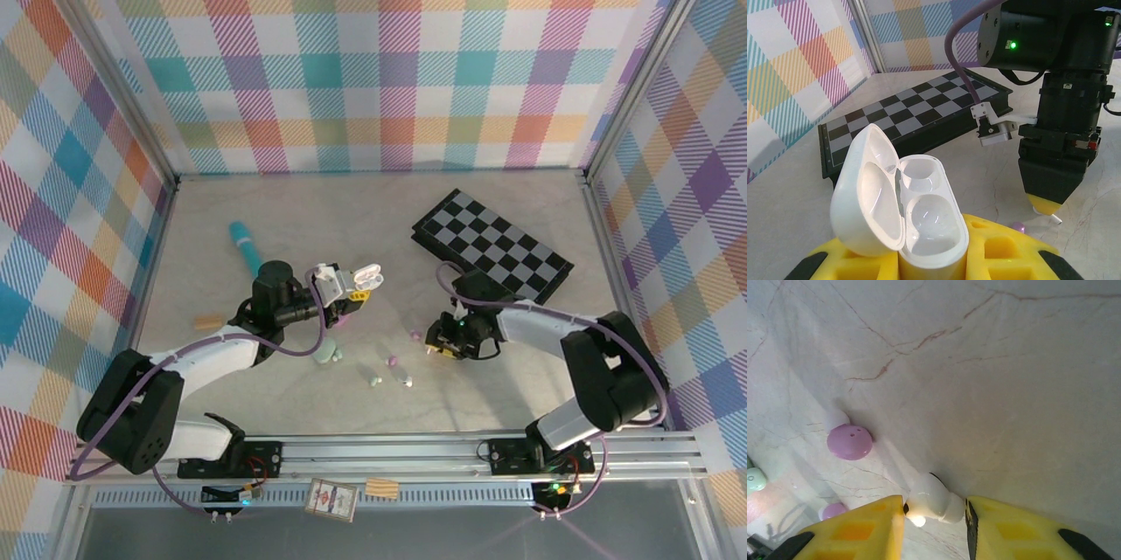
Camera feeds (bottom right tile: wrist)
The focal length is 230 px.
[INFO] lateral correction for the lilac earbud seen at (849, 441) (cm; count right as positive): -3.6
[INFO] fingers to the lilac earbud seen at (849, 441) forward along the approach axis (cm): 1.4
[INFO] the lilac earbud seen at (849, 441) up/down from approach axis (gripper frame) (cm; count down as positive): -2.2
